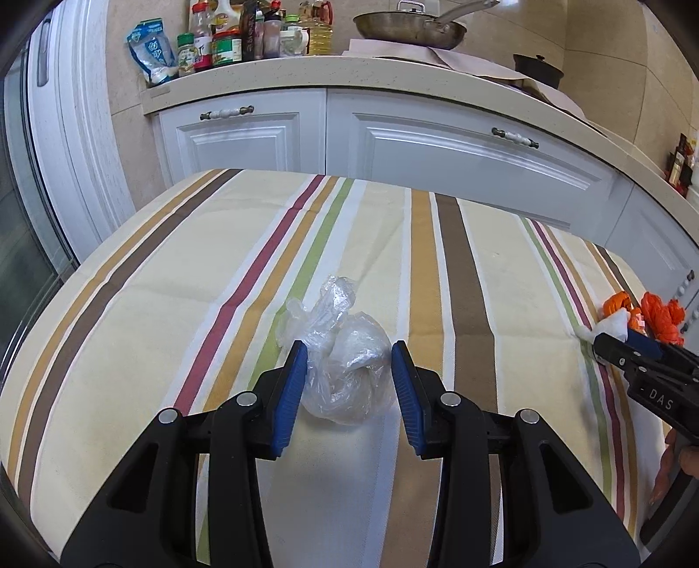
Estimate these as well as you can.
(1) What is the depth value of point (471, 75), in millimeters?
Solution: 380 mm
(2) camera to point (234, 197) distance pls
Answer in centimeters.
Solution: 30.0 cm
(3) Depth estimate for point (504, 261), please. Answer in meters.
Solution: 0.236 m
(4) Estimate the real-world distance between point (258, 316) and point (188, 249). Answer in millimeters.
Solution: 119 mm
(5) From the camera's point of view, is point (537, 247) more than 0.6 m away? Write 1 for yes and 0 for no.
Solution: 0
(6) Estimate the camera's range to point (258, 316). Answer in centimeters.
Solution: 17.7 cm
